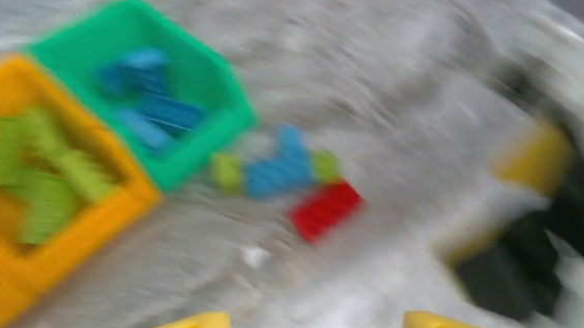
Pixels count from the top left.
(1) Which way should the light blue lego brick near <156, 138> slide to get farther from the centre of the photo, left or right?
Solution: Left.
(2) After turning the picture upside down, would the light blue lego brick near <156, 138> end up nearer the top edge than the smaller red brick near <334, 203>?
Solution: No.
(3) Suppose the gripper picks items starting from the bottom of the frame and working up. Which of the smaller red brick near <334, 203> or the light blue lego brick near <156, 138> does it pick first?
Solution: The smaller red brick.
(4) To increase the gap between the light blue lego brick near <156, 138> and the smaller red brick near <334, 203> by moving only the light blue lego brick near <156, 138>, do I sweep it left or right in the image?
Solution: Left.
